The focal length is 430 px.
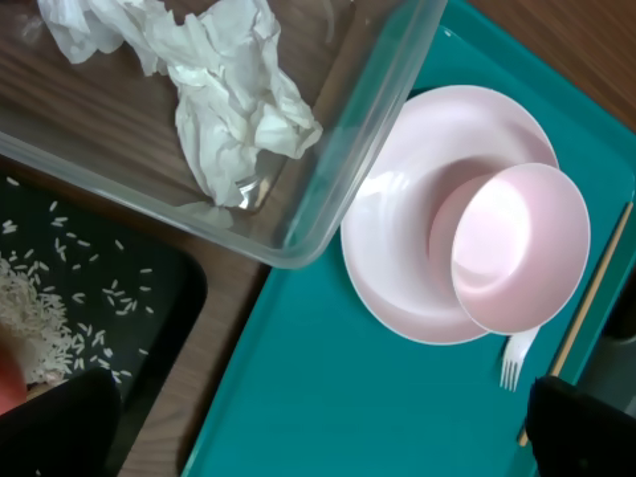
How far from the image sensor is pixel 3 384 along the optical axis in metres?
0.236

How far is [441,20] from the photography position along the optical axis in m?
0.299

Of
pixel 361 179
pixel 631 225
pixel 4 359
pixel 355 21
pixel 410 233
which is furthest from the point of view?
pixel 631 225

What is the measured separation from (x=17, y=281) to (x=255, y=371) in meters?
0.155

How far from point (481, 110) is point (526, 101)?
2.01 inches

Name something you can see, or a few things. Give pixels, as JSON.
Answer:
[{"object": "clear tub", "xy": [343, 158]}]

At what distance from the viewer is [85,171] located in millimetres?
172

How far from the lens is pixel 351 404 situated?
329mm

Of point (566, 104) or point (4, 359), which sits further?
point (566, 104)

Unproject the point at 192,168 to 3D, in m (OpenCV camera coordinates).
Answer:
(-0.075, -0.042, 0.261)

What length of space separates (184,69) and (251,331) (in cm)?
16.8

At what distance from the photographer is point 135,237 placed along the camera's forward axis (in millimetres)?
262

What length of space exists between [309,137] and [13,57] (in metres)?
0.164

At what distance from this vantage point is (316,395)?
319mm

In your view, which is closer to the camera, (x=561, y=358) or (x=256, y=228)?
(x=256, y=228)

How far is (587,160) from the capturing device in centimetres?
36.2

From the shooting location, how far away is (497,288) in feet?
1.121

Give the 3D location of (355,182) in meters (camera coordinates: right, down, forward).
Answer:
(0.017, -0.026, 0.196)
